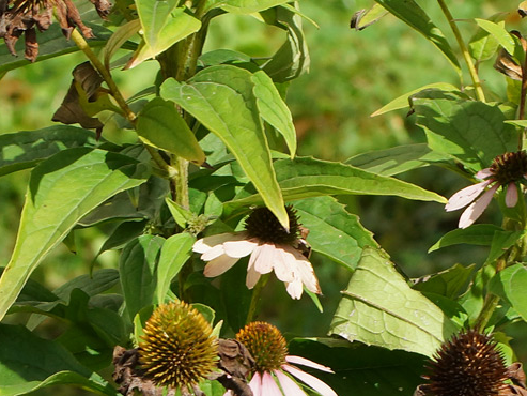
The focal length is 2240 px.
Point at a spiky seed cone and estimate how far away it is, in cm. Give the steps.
Pixel: (177, 346)
Opposite edges: (169, 302), (186, 387)
Apparent size = √((186 - 169)² + (387 - 302)²) = 87 px
Real size ≈ 2.9 cm
Depth = focal length × real size / apparent size = 2240 × 2.9 / 87 = 74.7 cm
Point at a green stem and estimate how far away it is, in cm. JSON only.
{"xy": [445, 12], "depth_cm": 86.8}
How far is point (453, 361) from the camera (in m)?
0.773
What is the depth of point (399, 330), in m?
0.801
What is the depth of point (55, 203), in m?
0.771
